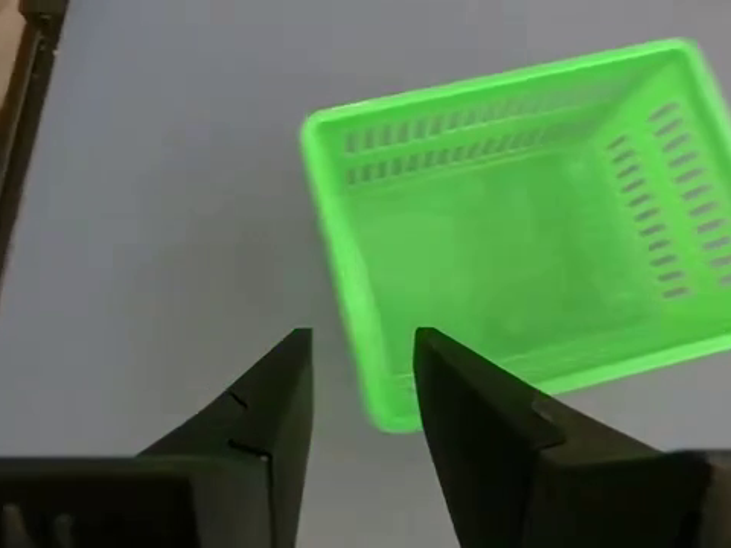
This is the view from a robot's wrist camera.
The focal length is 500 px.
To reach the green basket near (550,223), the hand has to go right.
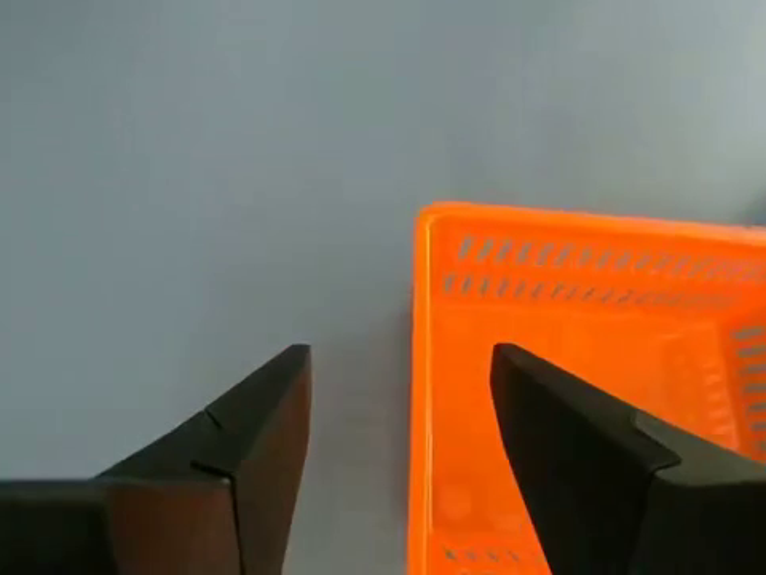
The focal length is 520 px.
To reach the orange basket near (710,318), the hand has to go right.
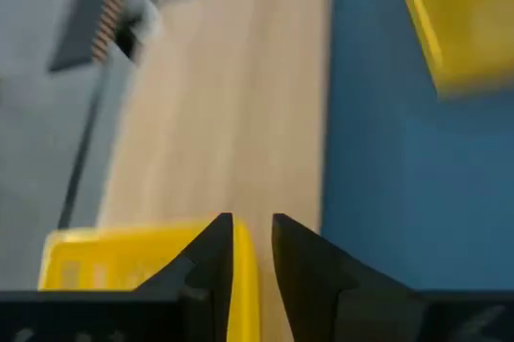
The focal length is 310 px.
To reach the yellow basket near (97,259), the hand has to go left.
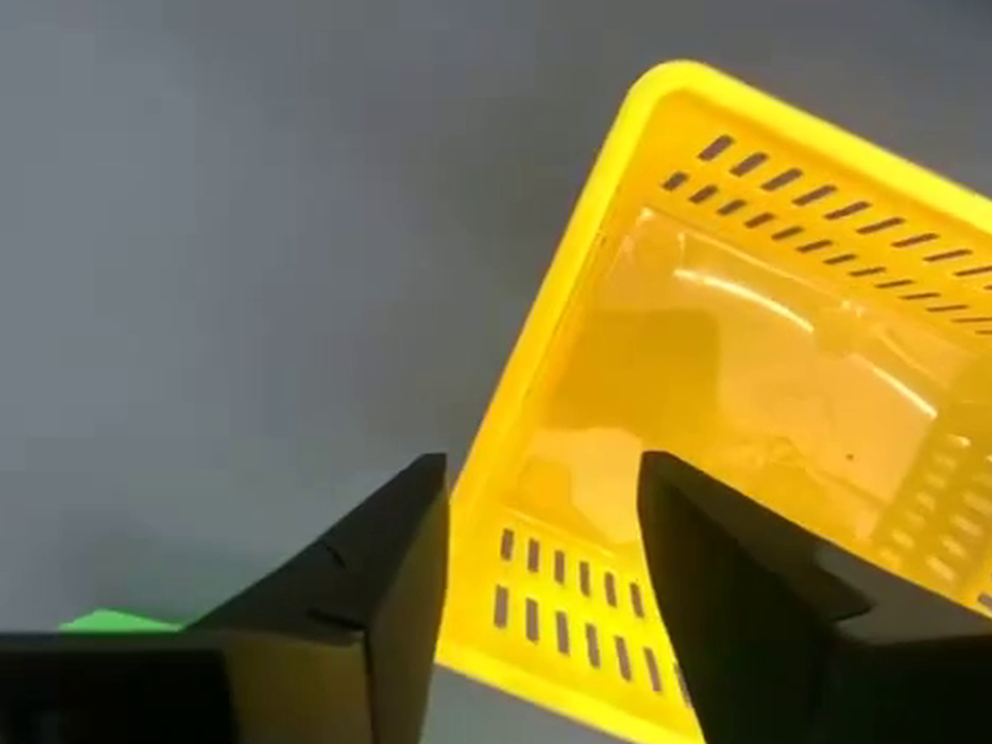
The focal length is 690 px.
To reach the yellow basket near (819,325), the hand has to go right.
